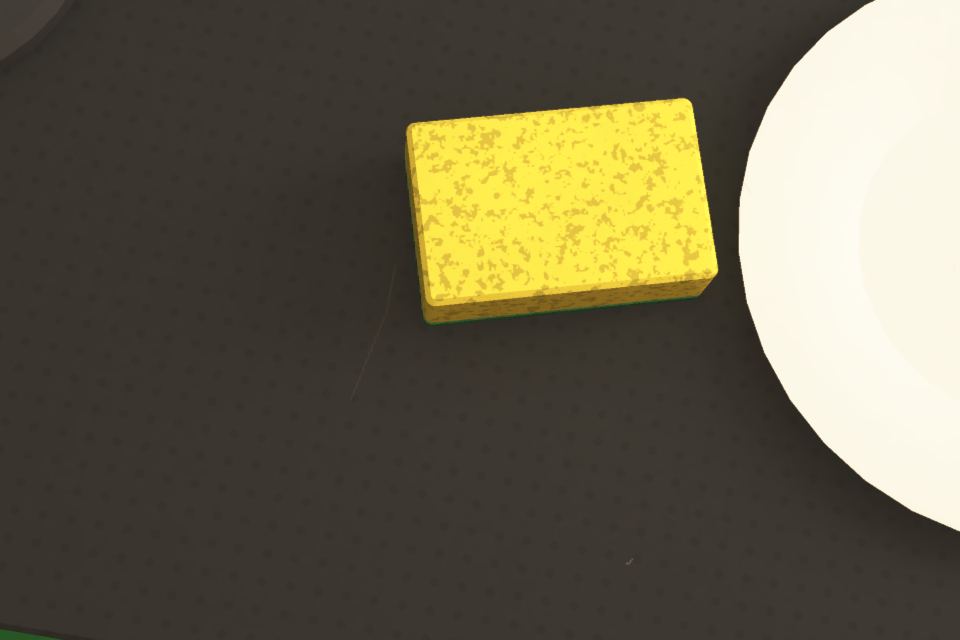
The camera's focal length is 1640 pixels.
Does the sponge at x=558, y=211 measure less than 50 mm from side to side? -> No.
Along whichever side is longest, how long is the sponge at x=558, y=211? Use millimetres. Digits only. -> 112
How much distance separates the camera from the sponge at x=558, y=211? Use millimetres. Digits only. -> 617
